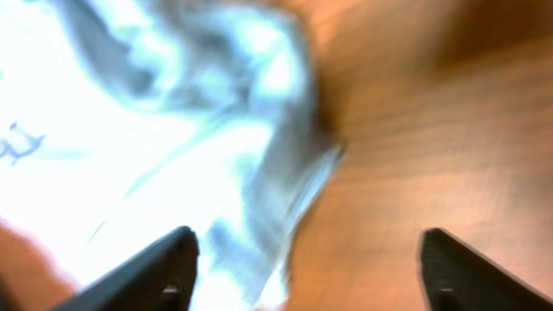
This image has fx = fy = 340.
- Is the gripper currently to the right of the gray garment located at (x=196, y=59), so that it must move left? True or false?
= true
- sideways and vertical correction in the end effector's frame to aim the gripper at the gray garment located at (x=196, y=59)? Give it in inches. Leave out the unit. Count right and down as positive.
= (-1.7, -1.5)
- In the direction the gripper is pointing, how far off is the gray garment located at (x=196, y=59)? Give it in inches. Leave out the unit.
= 2.3
